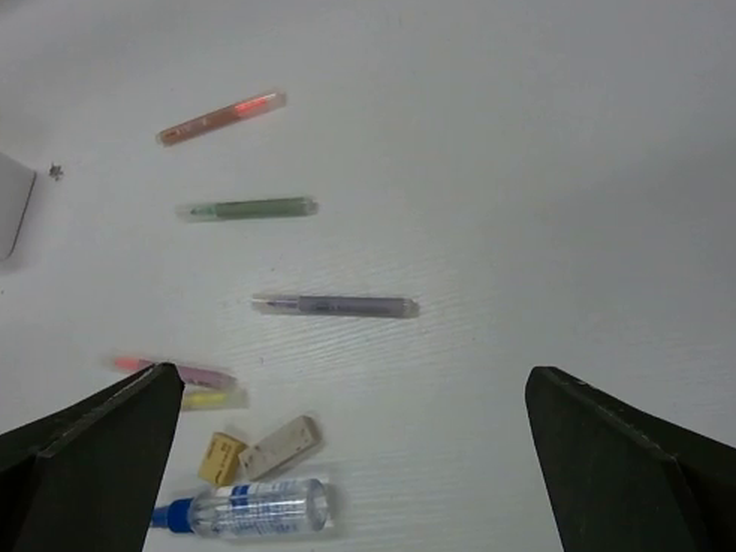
Operator: Could you check if the spot at pixel (169, 358) is closer to the camera than 33cm?
Robot: no
Operator: Does the spot at pixel (92, 198) appear closer to the camera than the dark pen @ (335, 304) in this picture?
Robot: no
Operator: Work out how far the spot at pixel (62, 74) is from the camera's viewpoint.
Robot: 58.2cm
Operator: how much behind the spot at pixel (700, 3) is the spot at pixel (35, 379)
Robot: 10.6cm
Operator: Please report the distance between the lens and the spot at pixel (319, 281).
Robot: 41.4cm
